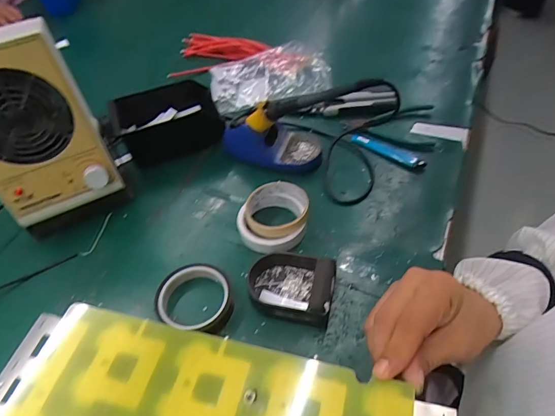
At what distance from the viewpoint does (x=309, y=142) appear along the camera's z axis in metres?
0.628

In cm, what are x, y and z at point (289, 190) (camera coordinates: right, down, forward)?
(1.6, -2.4, 54.0)

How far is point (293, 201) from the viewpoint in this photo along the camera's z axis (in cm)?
54.4

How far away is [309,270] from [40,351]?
292 millimetres

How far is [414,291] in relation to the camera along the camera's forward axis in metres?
0.298

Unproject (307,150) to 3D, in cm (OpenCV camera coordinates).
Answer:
(4.8, -8.9, 61.5)

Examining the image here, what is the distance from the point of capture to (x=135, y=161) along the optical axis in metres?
0.613

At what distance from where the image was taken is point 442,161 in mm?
600

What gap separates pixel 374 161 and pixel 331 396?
16.20 inches

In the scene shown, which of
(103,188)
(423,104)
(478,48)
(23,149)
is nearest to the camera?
(23,149)

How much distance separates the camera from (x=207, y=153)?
63.2 cm

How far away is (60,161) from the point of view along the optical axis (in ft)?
1.603

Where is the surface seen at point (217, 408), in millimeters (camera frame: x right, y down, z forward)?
(-41, 137, 264)

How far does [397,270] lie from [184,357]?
291 mm

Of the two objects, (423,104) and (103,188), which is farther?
(423,104)

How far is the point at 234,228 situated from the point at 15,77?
0.302 m

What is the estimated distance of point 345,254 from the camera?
0.499m

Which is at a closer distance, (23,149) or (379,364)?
(379,364)

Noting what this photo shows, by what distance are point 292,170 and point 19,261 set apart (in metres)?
0.409

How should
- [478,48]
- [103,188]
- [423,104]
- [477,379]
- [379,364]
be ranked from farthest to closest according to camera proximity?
[478,48] → [423,104] → [103,188] → [477,379] → [379,364]

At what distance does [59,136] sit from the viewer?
47.5 centimetres

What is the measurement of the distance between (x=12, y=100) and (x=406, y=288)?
458 millimetres

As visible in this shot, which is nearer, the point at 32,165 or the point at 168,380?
the point at 168,380
